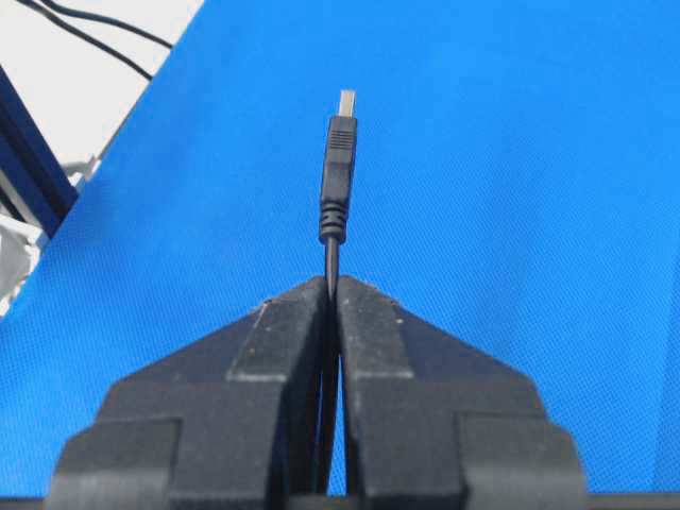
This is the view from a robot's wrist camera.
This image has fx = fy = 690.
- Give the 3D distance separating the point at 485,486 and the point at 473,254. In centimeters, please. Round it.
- Just about 19 cm.
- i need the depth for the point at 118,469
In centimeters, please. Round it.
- 7 cm.
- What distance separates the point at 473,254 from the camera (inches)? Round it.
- Roughly 10 in.
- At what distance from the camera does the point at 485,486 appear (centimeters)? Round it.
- 7 cm, roughly.
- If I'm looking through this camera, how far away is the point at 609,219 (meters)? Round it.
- Somewhere near 0.25 m.
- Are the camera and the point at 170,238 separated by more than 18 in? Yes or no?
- No
